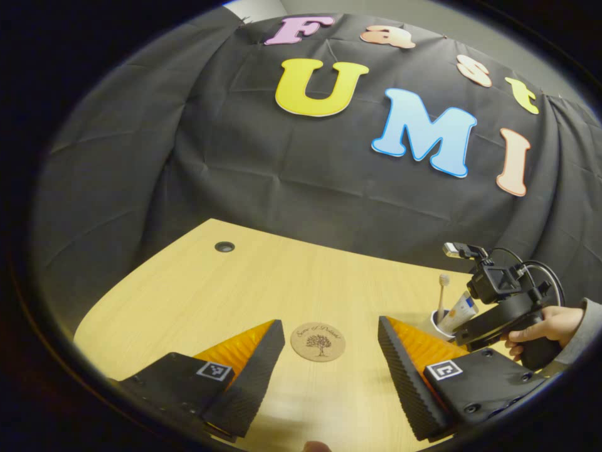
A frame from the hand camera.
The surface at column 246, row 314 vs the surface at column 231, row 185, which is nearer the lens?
the surface at column 246, row 314

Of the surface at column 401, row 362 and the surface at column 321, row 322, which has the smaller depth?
the surface at column 401, row 362

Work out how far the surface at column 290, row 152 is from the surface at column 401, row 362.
75.8 centimetres

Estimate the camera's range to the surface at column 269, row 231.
77.6 centimetres

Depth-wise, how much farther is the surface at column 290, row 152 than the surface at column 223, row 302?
35.3 centimetres

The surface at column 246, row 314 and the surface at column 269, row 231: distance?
46.4 centimetres

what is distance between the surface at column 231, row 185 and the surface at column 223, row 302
56.3 centimetres

